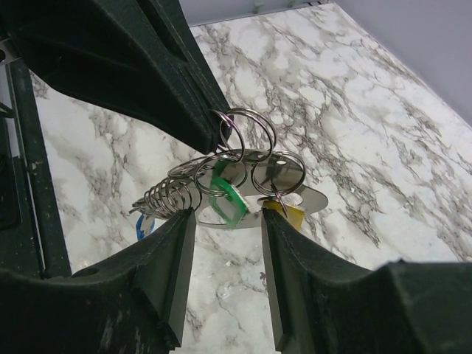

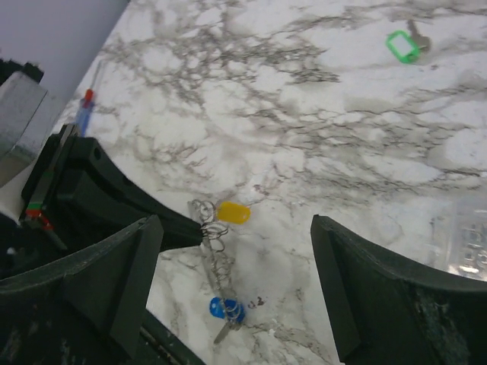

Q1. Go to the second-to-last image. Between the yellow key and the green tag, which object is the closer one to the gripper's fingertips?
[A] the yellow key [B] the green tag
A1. [B]

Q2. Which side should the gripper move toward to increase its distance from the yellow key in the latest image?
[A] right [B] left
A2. [A]

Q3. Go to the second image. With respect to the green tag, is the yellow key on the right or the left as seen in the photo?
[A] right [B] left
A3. [B]

